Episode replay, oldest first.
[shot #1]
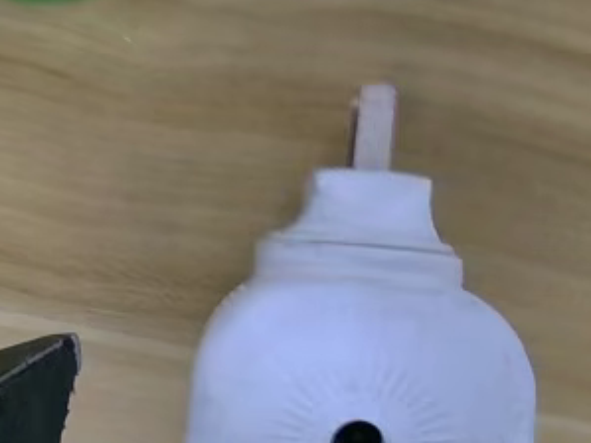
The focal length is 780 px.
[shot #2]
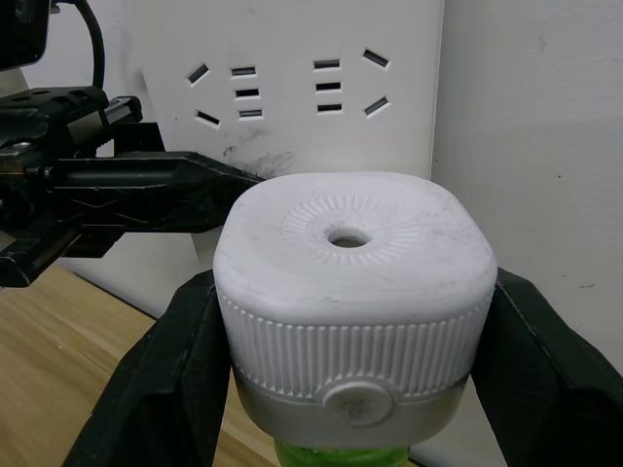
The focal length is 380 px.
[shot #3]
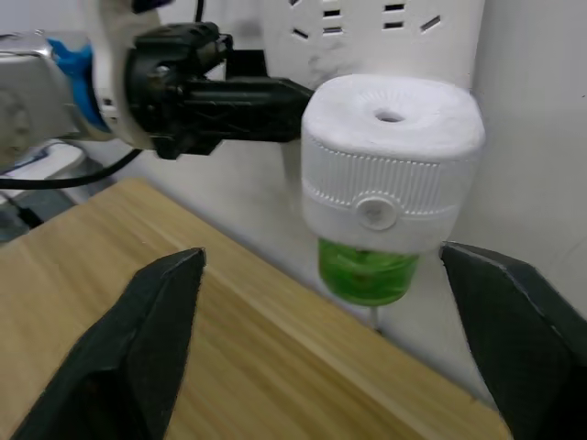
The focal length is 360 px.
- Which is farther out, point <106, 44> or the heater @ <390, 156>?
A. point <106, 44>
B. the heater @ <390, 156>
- A
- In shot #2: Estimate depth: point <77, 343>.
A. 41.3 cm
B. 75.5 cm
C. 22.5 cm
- A
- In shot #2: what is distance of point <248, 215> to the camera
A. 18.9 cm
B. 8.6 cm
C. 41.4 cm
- B
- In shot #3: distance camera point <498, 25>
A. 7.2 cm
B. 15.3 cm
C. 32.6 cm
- B
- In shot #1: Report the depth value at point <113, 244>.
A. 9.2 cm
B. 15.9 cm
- B
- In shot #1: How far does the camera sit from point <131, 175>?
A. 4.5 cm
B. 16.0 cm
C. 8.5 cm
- B
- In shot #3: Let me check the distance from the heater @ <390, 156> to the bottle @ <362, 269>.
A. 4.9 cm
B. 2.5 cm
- A
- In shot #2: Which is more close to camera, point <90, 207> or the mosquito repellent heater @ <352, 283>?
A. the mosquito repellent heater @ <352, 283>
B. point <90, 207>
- A
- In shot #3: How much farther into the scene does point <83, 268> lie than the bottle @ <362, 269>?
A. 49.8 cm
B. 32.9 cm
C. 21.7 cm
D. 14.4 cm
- B
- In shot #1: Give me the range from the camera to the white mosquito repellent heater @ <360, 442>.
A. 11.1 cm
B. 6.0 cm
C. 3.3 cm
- A
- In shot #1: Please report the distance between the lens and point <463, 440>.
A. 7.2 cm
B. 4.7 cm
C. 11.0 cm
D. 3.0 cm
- C
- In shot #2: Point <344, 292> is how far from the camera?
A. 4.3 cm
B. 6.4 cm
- B
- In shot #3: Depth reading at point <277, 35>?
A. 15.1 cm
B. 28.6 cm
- A
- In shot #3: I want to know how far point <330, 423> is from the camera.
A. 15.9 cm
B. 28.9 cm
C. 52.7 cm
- B
